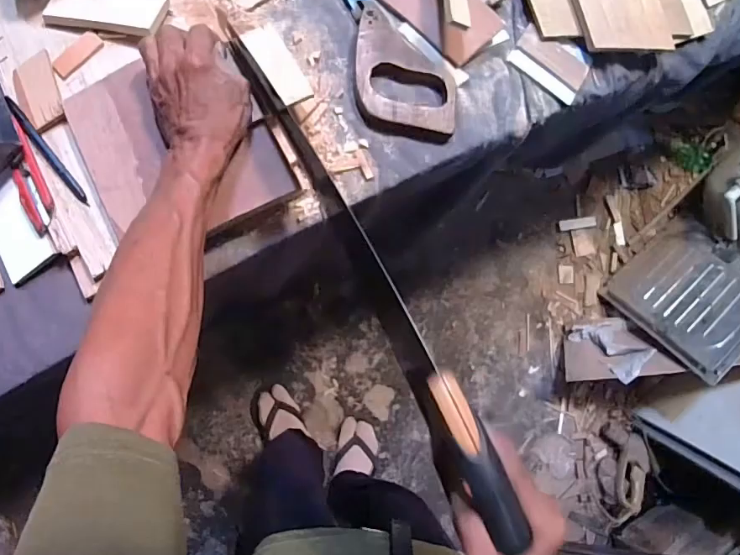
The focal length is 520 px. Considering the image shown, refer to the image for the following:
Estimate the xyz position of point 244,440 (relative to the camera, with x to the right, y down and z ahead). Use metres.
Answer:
(-0.306, 0.403, 1.206)

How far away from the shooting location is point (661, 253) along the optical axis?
50.87 inches

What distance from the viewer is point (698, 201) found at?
4.243 ft

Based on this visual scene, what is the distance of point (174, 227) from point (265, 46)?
8.57 inches

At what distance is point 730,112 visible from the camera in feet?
4.545

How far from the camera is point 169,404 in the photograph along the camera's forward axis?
10.24 inches

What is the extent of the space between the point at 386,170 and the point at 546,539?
0.351 metres

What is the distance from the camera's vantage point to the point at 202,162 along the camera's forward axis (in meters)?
0.360

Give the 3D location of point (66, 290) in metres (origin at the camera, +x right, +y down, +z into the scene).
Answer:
(-0.290, 0.009, 0.435)

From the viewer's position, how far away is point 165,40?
37.6 centimetres

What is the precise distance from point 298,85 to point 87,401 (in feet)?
1.066

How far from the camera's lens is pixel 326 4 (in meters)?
0.496

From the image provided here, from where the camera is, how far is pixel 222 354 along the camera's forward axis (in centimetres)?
121.9

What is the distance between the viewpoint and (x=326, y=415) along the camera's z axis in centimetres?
123.5

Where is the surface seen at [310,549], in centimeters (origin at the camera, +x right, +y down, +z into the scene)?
(-6.1, 30.8, 52.5)
